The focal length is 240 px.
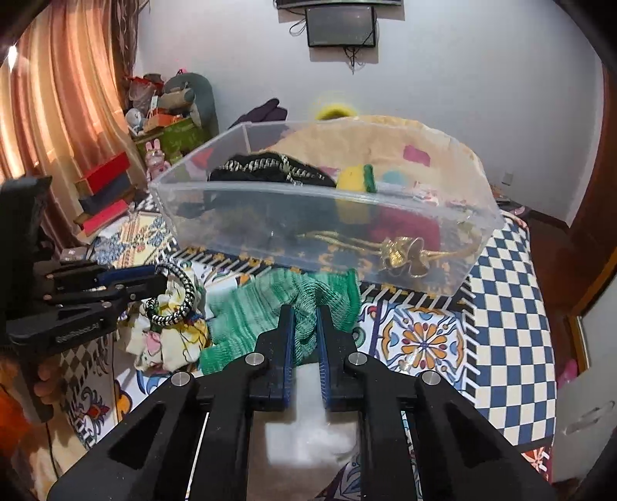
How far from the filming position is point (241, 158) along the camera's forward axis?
178 millimetres

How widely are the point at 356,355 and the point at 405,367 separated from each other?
7.1 cm

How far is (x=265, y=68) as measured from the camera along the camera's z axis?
119.6cm

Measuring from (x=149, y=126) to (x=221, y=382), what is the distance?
1726 mm

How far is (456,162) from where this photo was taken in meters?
0.177

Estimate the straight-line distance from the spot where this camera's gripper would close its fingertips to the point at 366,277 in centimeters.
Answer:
6.1

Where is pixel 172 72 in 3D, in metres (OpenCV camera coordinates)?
(-1.038, -1.475, 1.274)

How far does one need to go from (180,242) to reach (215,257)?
4.6cm

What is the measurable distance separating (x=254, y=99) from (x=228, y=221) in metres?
1.631

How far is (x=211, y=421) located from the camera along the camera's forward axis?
4.8 cm

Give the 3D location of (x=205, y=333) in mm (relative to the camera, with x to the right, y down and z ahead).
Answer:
(-64, 52, 145)

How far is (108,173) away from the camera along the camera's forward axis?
782 mm

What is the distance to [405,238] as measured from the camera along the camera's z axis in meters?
0.127

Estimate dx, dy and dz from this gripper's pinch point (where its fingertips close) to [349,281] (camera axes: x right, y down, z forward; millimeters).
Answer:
(27, -21, 8)

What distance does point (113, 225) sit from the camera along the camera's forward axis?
666 mm

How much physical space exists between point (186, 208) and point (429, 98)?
5.032 ft

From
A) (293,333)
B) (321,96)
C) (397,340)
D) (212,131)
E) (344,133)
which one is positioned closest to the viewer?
(293,333)

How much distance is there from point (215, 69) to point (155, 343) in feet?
6.133

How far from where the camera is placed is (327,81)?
118.5 cm

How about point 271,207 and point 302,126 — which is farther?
point 302,126

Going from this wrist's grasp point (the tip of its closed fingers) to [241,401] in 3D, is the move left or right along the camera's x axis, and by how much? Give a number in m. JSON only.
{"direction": "left", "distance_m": 0.018}

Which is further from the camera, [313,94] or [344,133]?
[313,94]

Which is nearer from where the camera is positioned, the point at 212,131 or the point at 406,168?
the point at 406,168

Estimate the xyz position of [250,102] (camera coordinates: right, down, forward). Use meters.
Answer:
(-0.360, -1.080, 1.400)

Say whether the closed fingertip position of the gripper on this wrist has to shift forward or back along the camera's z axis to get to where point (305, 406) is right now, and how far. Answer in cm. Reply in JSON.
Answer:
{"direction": "back", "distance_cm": 5.7}

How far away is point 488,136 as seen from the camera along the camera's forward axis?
1038 mm

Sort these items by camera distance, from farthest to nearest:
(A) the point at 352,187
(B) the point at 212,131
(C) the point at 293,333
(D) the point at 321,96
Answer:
(B) the point at 212,131 > (D) the point at 321,96 > (A) the point at 352,187 > (C) the point at 293,333
